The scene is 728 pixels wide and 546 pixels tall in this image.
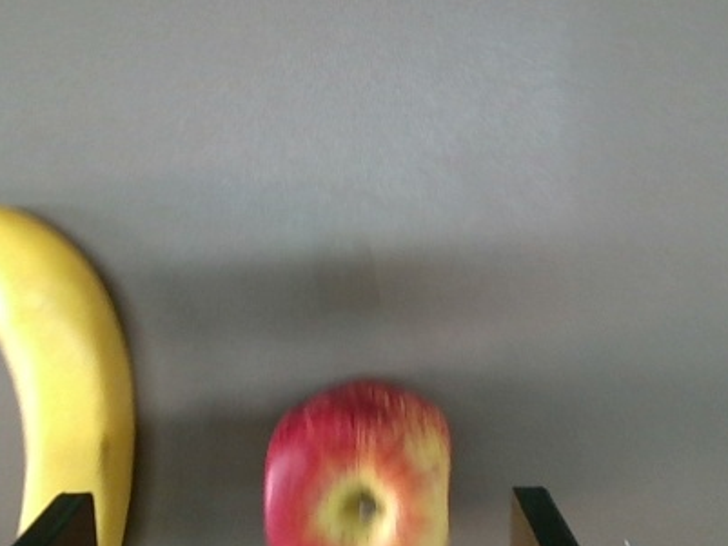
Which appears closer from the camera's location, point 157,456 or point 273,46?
point 273,46

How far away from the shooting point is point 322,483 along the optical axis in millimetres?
245

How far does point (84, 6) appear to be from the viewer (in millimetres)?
266

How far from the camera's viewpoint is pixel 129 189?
276 millimetres

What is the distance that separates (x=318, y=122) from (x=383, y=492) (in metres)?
0.139

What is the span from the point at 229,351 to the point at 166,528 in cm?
8.0

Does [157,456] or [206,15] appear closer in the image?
[206,15]

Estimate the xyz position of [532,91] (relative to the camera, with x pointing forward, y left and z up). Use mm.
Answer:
(270, -65, 70)

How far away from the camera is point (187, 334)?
28.3 cm

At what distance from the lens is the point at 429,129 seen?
272 mm

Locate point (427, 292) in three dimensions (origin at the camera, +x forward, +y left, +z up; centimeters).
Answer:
(28.0, -2.5, -0.8)

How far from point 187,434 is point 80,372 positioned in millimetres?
52

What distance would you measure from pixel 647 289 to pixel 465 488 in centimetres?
10.8

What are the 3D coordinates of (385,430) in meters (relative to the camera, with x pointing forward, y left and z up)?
(0.250, -0.007, -0.055)

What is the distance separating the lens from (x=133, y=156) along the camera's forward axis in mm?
274

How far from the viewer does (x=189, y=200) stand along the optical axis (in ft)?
0.906

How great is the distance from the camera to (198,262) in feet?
0.916

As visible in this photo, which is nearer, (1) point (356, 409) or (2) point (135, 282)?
(1) point (356, 409)

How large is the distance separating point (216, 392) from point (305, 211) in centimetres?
8.2

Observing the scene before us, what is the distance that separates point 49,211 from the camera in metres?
0.277

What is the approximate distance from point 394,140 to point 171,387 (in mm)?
134
